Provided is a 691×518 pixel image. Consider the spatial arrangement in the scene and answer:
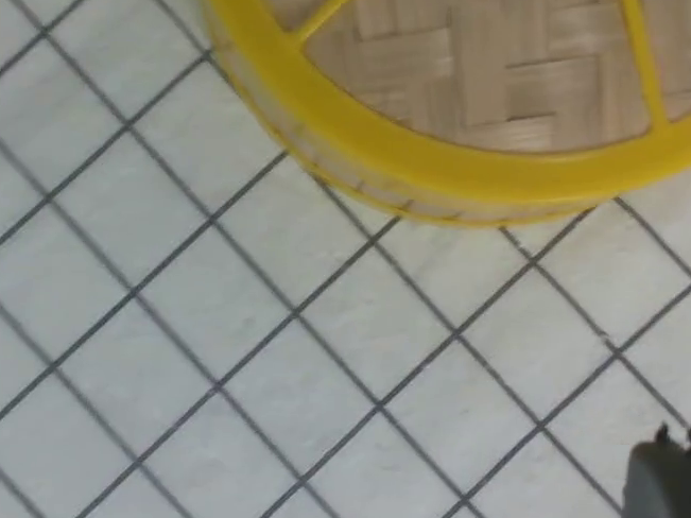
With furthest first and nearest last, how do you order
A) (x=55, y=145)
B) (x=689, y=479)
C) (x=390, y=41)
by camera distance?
1. (x=55, y=145)
2. (x=390, y=41)
3. (x=689, y=479)

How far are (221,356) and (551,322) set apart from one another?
0.13 metres

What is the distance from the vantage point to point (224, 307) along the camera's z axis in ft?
1.20

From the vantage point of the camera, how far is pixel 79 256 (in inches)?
14.35

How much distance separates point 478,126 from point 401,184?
30mm

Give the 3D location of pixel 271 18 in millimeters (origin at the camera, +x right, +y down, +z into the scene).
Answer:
(-23, -75, 299)

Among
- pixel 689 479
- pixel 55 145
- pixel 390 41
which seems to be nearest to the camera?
pixel 689 479

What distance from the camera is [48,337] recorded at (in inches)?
14.27

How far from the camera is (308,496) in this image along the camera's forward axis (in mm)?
366

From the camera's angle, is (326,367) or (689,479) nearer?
(689,479)

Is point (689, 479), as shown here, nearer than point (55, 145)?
Yes

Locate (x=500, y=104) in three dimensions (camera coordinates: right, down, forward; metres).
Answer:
(0.048, -0.048, 0.305)

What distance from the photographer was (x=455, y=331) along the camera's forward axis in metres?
0.37

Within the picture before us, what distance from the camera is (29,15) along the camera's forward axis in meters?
0.37

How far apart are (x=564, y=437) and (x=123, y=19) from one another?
0.23 metres

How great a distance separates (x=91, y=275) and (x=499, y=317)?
0.517 feet

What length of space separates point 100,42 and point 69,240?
0.253ft

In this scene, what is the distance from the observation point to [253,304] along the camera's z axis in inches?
14.41

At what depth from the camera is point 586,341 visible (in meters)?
0.38

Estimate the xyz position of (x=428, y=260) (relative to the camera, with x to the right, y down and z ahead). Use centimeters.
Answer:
(3.2, 0.1, 37.4)

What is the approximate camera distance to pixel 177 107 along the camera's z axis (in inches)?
14.52

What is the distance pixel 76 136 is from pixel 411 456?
178 mm

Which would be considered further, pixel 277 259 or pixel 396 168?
pixel 277 259
